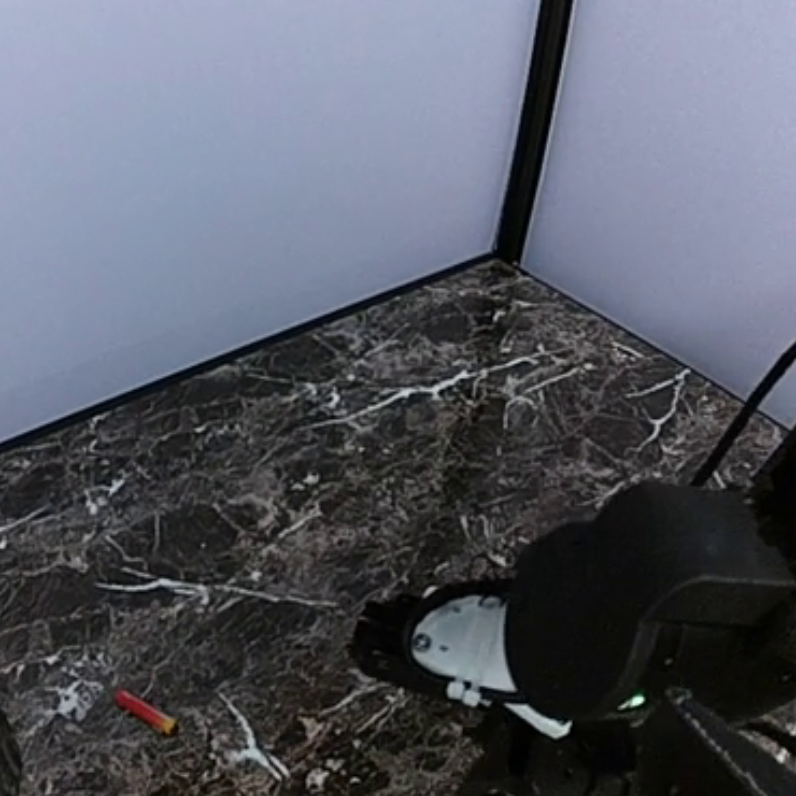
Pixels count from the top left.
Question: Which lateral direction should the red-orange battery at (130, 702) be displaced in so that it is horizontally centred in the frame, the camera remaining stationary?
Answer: right

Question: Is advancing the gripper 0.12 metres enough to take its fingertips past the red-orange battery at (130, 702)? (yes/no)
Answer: no

